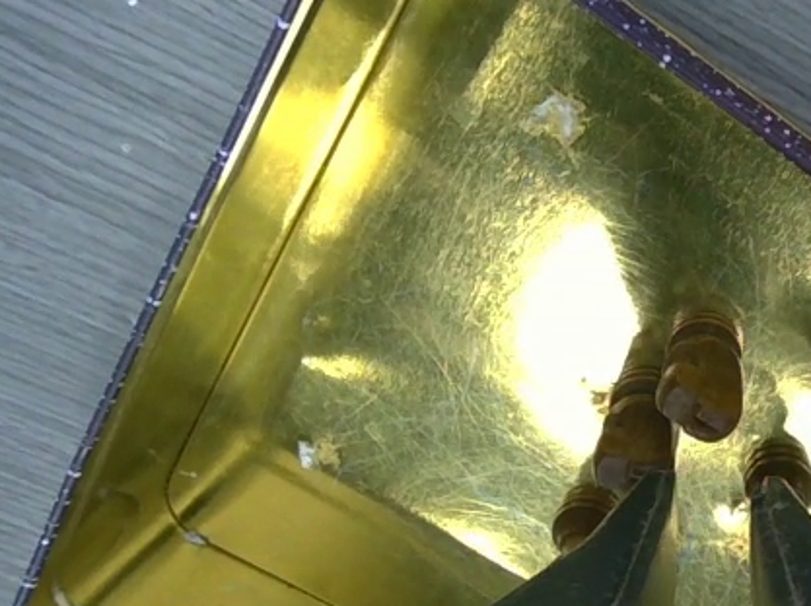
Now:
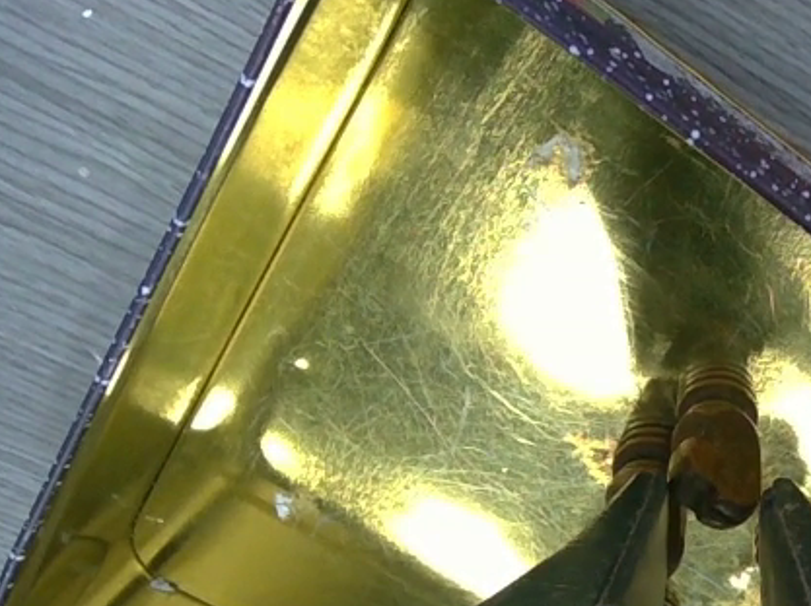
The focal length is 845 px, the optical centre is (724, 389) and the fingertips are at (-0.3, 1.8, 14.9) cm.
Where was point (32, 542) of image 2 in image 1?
[71, 500]
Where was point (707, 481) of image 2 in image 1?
[692, 397]
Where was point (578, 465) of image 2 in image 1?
[578, 407]
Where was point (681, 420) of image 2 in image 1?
[670, 353]
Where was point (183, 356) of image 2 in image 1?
[215, 314]
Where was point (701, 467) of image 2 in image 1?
[686, 385]
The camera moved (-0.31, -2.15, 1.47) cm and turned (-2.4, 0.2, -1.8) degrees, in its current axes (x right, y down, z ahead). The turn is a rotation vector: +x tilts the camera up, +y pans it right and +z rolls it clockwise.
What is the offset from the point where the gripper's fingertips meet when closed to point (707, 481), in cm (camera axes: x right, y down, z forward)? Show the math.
Same point in image 1: (692, 397)
Lens distortion: small
Corrected for the turn = (692, 397) rotated by (2.4, -0.2, 1.8) degrees = (689, 361)
Disparity in y = 361 − 481 = -120 px
Pixels from centre = 361 − 389 = -28 px
Depth = (focal length × move down − pixels from centre × move ahead) / disparity = (845 × (-2.15) − (-28) × 1.47) / (-120) = (-1816.75 − (-41.16)) / (-120) = -1775.59 / (-120) = 14.8 cm
Right of the camera = (x − centre x) × depth / focal length = (707 − 724) × 14.8 / 845 = -0.3 cm
Down from the camera = (y − centre y) × depth / focal length = (481 − 389) × 14.8 / 845 = 1.6 cm
From the fingertips = (right, down, depth) − fingertips = (-0.3, 1.6, 14.8) − (-0.3, 1.8, 14.9) = (0.0, -0.2, -0.1) cm
Between the fingers? yes
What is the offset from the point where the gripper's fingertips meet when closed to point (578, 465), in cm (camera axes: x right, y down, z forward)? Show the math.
Same point in image 1: (578, 407)
Lens distortion: small
Corrected for the turn = (578, 407) rotated by (2.4, -0.2, 1.8) degrees = (575, 367)
Disparity in y = 367 − 465 = -98 px
Pixels from centre = 367 − 389 = -22 px
Depth = (focal length × move down − pixels from centre × move ahead) / disparity = (845 × (-2.15) − (-22) × 1.47) / (-98) = (-1816.75 − (-32.34)) / (-98) = -1784.41 / (-98) = 18.2 cm
Right of the camera = (x − centre x) × depth / focal length = (578 − 724) × 18.2 / 845 = -3.1 cm
Down from the camera = (y − centre y) × depth / focal length = (465 − 389) × 18.2 / 845 = 1.6 cm
From the fingertips = (right, down, depth) − fingertips = (-3.1, 1.6, 18.2) − (-0.3, 1.8, 14.9) = (-2.8, -0.2, 3.3) cm
Between the fingers? no
